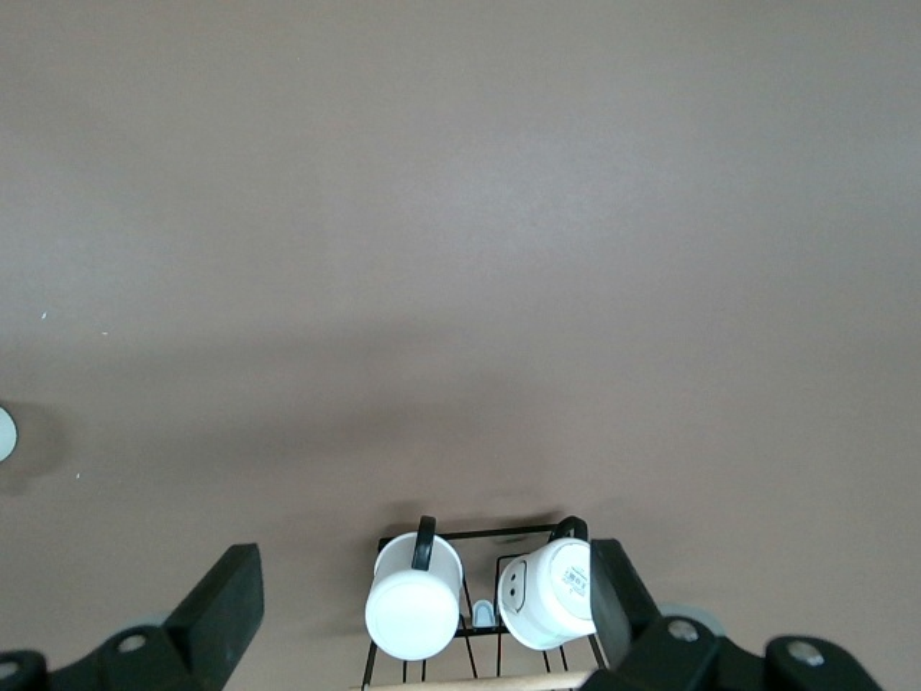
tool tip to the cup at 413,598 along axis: 0.316 meters
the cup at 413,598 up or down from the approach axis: Down
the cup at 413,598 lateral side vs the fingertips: Left
